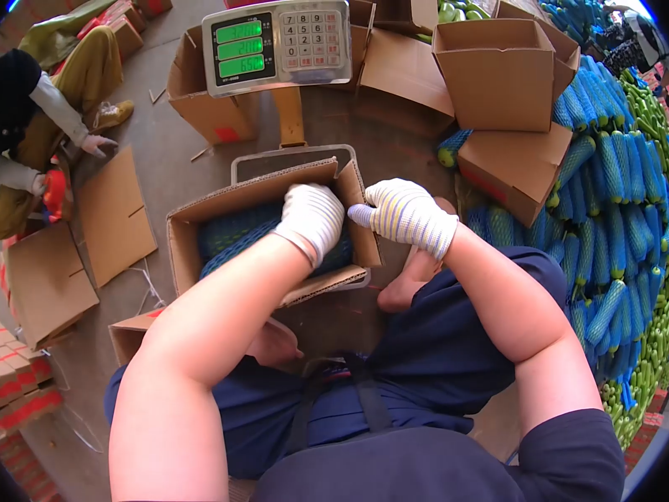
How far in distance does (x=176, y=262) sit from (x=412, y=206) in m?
0.300

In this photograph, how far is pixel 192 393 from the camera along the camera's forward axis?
14.2 centimetres

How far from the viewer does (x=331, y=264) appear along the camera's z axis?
0.394m

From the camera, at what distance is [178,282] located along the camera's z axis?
0.289 m

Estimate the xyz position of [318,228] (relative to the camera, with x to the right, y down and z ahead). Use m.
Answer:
(-0.018, -0.025, 0.285)

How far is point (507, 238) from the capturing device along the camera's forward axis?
56.0cm

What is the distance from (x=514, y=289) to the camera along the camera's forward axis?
0.205m

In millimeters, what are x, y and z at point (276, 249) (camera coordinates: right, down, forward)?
(-56, -1, 244)

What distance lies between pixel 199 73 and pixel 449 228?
1.459 feet

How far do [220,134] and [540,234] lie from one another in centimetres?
93.7

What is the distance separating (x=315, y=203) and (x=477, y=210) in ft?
1.779

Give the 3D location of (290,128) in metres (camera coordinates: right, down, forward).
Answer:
(-0.106, -0.299, 0.570)

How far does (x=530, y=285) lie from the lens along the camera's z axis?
20.2cm

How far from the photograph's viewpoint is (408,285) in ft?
1.780

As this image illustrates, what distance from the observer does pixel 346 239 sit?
394 mm

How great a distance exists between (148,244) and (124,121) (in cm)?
47.3

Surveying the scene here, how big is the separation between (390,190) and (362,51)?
18.14 inches

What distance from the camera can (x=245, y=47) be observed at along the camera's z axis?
0.288 m
